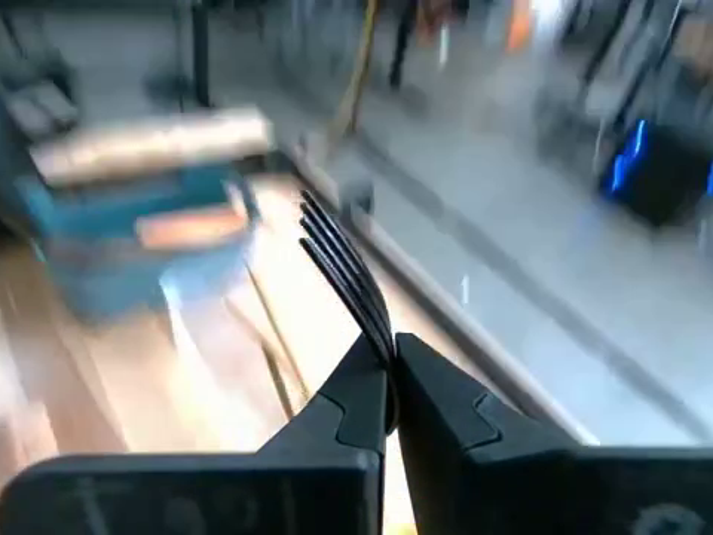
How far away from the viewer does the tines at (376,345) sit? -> Somewhere near 0.09 m.
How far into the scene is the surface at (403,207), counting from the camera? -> Maybe 2.36 m.
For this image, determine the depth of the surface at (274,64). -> I'd say 3.28 m.
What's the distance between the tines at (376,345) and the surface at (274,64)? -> Roughly 3.53 m in a straight line.
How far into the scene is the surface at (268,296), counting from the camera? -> 0.49 m from the camera.
